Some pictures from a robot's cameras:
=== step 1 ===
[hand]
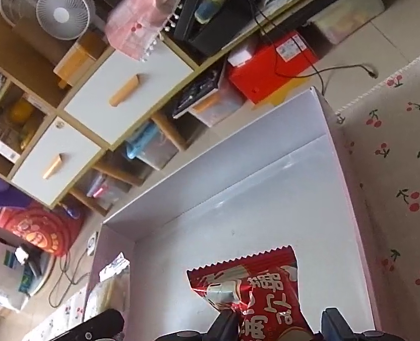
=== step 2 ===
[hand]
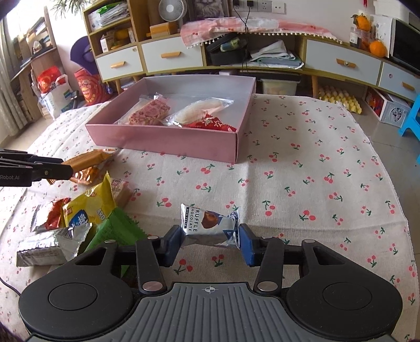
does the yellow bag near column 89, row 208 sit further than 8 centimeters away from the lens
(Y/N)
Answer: Y
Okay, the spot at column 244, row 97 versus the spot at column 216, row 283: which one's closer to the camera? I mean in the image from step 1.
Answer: the spot at column 216, row 283
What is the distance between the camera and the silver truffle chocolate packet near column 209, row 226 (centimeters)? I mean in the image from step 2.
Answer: approx. 13.3 centimeters
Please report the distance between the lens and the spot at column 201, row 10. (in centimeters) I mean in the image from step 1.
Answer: approx. 85.9 centimeters
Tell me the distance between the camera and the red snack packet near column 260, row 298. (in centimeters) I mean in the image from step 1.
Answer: approx. 12.3 centimeters
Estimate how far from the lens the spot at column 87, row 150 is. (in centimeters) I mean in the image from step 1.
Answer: approx. 116.8 centimeters
